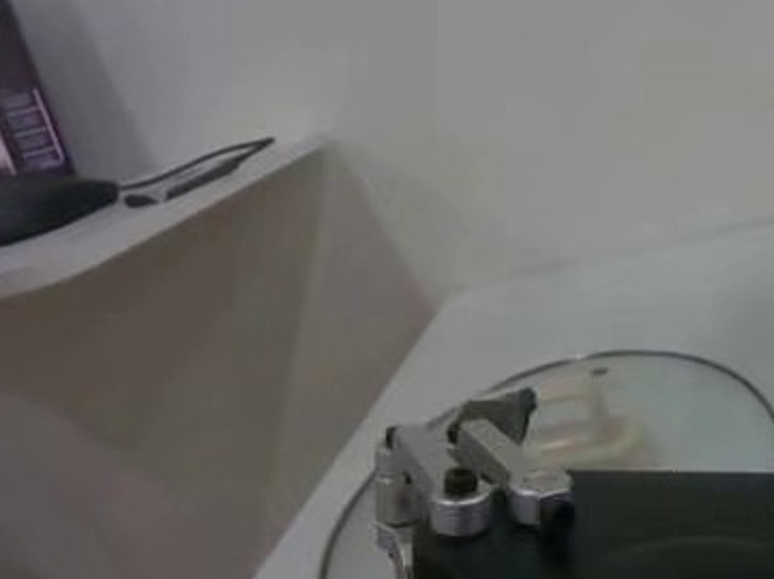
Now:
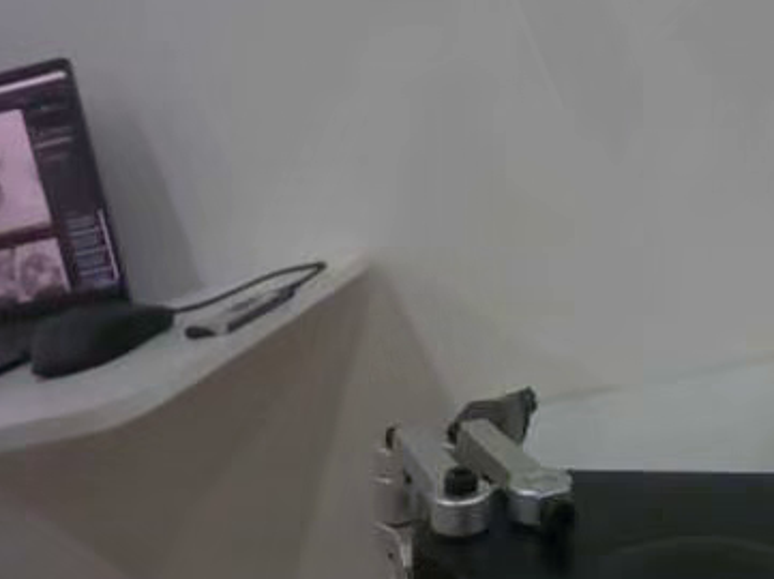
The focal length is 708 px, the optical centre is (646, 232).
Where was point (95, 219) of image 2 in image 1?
[31, 99]
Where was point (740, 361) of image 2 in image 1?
[698, 234]
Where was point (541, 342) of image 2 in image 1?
[499, 218]
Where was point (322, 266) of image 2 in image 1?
[270, 142]
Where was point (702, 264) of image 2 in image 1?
[657, 137]
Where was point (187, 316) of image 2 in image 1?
[133, 191]
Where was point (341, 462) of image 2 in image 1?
[310, 341]
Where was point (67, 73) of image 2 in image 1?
out of view
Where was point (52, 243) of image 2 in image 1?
out of view
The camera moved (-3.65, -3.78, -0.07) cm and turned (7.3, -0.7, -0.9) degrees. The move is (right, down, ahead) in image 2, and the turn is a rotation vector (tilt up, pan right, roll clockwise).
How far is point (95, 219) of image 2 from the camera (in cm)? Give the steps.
In image 1: (31, 99)
Lens distortion: too large to triangulate
Depth by eye ~ 69.2 cm
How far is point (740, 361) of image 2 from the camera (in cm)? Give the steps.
In image 1: (698, 234)
Lens distortion: small
Without the rotation = (698, 234) rotated by (-7.3, 0.7, 0.9) degrees = (706, 326)
Disparity in y = 326 - 361 = -35 px
Pixels from centre = 326 - 232 = 94 px
Depth = (focal length * move down - pixels from centre * move ahead) / disparity = (708 * (-3.78) - 94 * (-0.07)) / (-35) = (-2676.24 - (-6.58)) / (-35) = -2669.66 / (-35) = 76.3 cm
